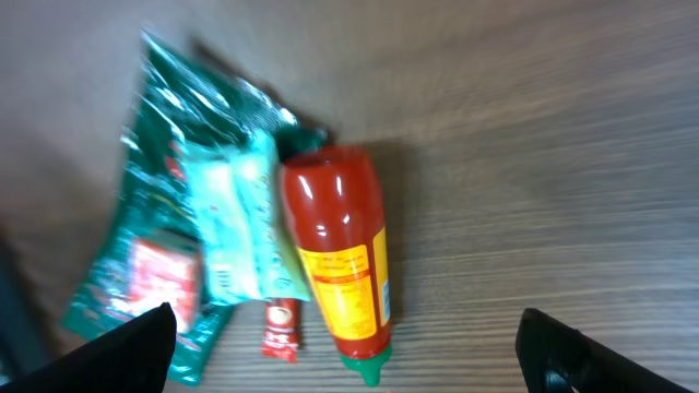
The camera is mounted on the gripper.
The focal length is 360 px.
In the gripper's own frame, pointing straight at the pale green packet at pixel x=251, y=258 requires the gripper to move down.
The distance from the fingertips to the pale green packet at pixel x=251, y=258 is 16 cm.
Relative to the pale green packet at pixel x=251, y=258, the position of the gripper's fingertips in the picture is lower.
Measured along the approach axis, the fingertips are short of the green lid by 10 cm.
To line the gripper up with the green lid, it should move 1 cm to the right and 14 cm down.
